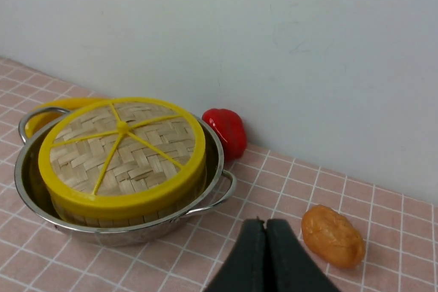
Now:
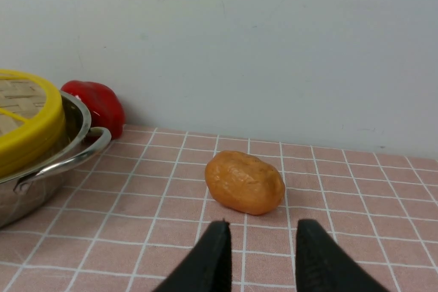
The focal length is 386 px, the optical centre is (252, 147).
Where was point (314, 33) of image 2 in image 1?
[427, 104]
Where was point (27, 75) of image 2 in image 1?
[181, 112]
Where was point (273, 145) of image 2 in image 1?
[366, 188]
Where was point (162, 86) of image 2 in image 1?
[280, 119]
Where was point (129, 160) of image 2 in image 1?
[245, 184]
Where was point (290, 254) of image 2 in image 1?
out of view
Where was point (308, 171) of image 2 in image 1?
[393, 225]
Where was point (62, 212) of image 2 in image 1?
[195, 229]
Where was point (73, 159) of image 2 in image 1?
[211, 206]
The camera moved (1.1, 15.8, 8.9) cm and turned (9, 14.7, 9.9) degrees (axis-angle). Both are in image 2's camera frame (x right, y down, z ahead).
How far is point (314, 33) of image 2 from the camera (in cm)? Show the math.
Match in image 1: (427, 104)
Lens distortion: small
With the camera's turn undone = (427, 104) rotated by (-9, -14.7, -9.9) degrees = (313, 147)
Disparity in y = 147 - 33 = 114 px
Pixels from centre = 147 - 147 = 0 px
Depth = (focal length * move down - pixels from centre * move ahead) / disparity = (386 * 15.8 - 0 * 8.9) / 114 = (6098.8 - 0) / 114 = 6098.8 / 114 = 53.5 cm
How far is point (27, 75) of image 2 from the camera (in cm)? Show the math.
Match in image 1: (181, 112)
Lens distortion: small
With the camera's turn undone = (181, 112) rotated by (-9, -14.7, -9.9) degrees = (71, 195)
Disparity in y = 195 - 75 = 120 px
Pixels from centre = 195 - 147 = 48 px
Depth = (focal length * move down - pixels from centre * move ahead) / disparity = (386 * 15.8 - 48 * 8.9) / 120 = (6098.8 - 427.2) / 120 = 5671.6 / 120 = 47.3 cm
